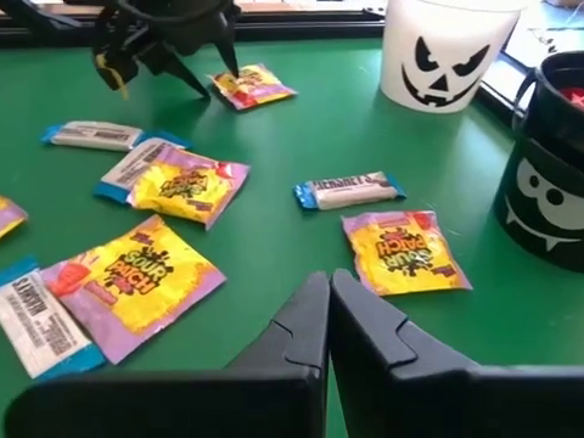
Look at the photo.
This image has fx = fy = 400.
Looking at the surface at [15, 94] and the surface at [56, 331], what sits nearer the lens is the surface at [56, 331].
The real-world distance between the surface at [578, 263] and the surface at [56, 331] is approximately 0.353 meters.
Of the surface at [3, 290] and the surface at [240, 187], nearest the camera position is the surface at [3, 290].
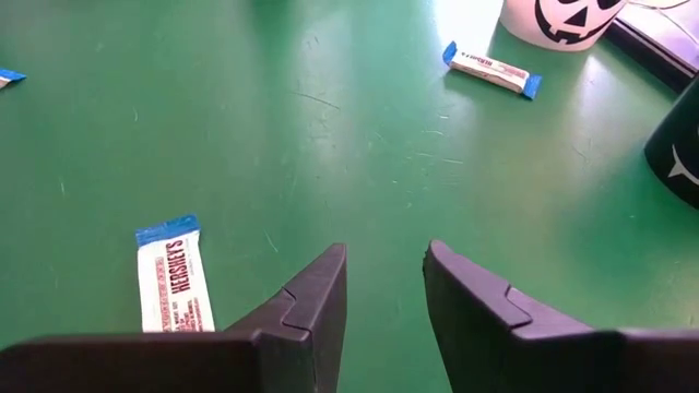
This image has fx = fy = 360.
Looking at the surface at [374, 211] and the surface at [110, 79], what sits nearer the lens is the surface at [374, 211].
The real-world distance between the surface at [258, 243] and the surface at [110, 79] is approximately 0.206 meters.
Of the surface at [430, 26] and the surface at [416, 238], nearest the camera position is the surface at [416, 238].
